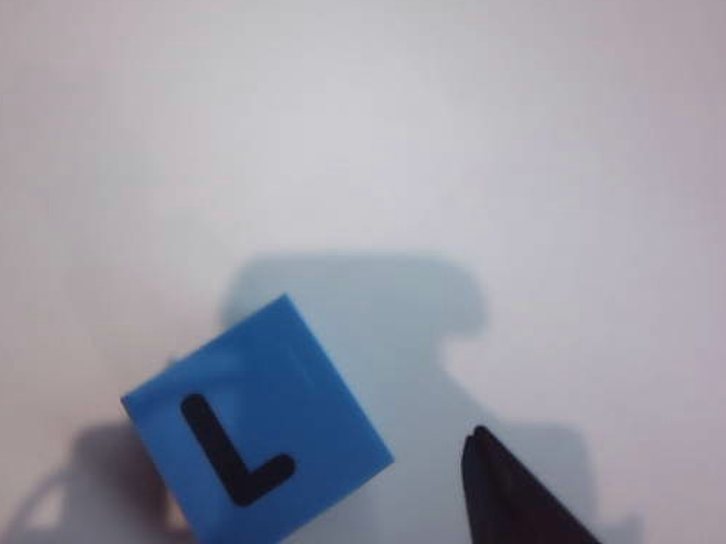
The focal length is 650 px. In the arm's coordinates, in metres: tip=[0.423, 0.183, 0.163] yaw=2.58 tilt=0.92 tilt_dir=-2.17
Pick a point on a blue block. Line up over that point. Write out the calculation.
Blue block: pixel (259, 436)
Where the gripper would land: (238, 449)
Offset right in the image ≈ 0.005 m
Offset up in the image ≈ 0.003 m
Image right, in the arm's axes = (cos(yaw), sin(yaw)) = (cos(2.58), sin(2.58)) = (-0.846, 0.533)
Image up, in the arm's axes = (-sin(yaw), cos(yaw)) = (-0.533, -0.846)
Move = offset right * image right + offset up * image up = 0.005 * (-0.846, 0.533) + 0.003 * (-0.533, -0.846) = (-0.006, 0.000) m
Goal = tip + move = (0.423, 0.183) + (-0.006, 0.000) = (0.417, 0.183) m
Length of the move = sqrt((-0.006)^2 + 0.000^2) = 0.006 m
Lined up before moving (within 0.02 m)? 0.006 < 0.02, so yes
